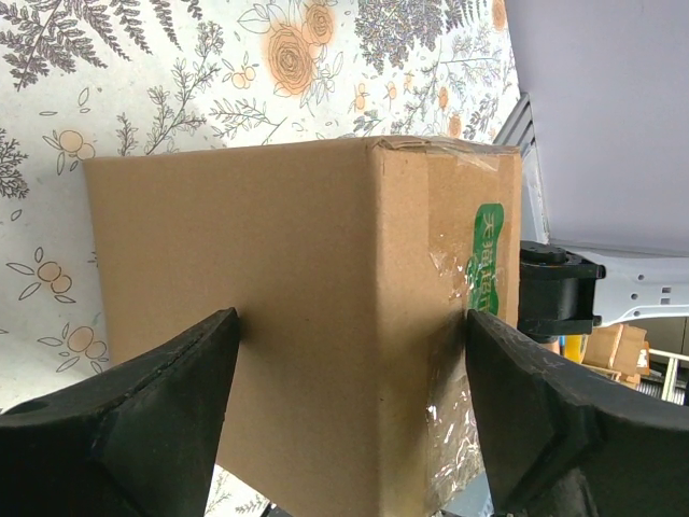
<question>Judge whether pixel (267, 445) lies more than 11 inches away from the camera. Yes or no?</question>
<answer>no</answer>
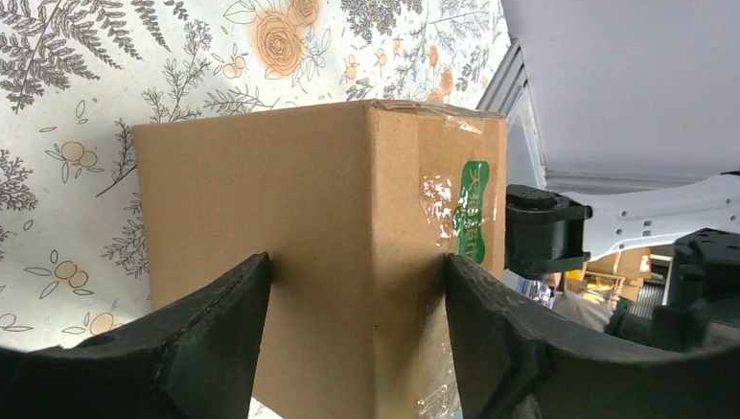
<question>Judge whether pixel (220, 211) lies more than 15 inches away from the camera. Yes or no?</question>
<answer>no</answer>
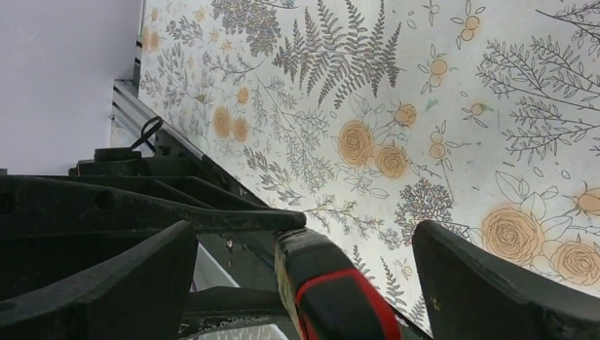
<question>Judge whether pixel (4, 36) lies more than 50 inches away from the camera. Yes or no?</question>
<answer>no</answer>
